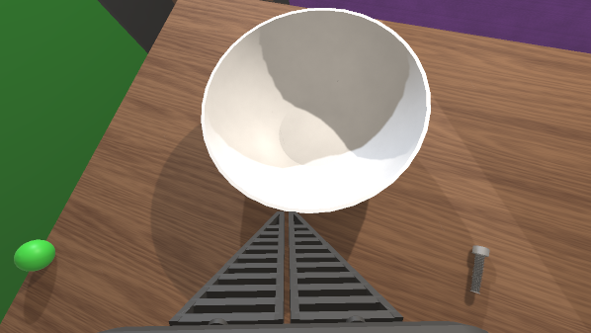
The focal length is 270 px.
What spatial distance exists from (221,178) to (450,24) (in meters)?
0.721

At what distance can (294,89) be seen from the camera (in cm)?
31.4

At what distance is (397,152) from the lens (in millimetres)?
242

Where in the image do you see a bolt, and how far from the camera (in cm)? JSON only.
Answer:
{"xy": [478, 266], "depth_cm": 23.9}

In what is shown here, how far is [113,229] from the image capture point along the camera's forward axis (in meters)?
0.303

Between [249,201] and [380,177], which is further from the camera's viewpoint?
[249,201]

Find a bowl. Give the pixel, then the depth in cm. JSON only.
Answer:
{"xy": [315, 110], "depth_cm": 30.9}

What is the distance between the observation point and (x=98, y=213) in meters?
0.311

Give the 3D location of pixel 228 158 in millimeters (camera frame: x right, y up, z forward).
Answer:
(-63, 7, 254)

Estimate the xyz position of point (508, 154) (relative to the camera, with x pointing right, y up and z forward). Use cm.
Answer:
(21.1, 1.2, 27.2)

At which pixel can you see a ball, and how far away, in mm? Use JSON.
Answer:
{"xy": [35, 255], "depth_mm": 277}

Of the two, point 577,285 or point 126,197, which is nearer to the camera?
point 577,285

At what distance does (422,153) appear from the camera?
0.283 metres

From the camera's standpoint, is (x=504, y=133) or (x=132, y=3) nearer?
(x=504, y=133)

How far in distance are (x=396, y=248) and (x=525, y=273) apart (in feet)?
0.355

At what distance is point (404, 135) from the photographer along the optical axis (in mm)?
244

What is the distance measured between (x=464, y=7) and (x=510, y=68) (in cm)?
46.7

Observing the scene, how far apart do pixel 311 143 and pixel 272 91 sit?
7.6 centimetres

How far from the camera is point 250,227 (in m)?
0.284

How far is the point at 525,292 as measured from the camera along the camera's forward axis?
0.237 m
